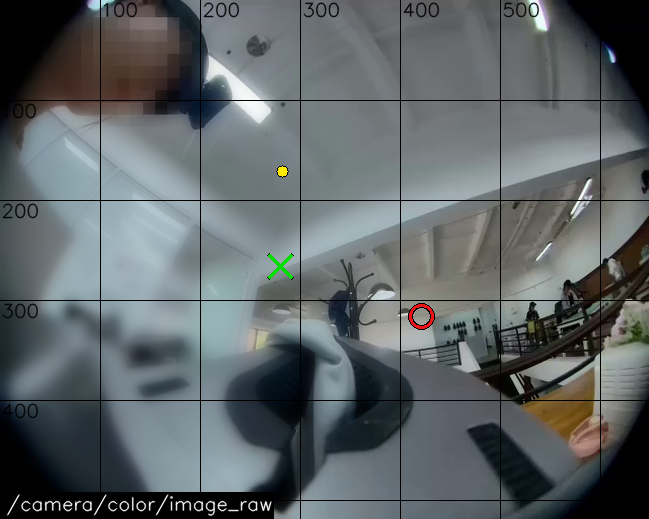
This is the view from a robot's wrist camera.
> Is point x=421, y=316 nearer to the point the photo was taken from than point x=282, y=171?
Nope
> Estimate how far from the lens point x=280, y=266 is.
194 cm
